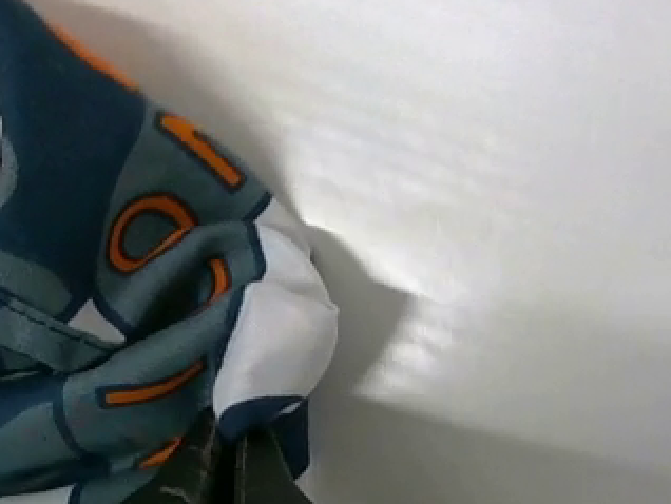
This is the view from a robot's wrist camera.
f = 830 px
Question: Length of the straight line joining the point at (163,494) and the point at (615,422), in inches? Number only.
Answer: 3.2

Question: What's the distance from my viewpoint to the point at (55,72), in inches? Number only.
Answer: 5.5

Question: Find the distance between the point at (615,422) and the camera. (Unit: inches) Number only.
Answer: 5.6

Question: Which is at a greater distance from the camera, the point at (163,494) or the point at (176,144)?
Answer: point at (176,144)

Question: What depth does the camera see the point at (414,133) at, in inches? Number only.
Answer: 6.1

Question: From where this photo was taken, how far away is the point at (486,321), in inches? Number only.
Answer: 5.9

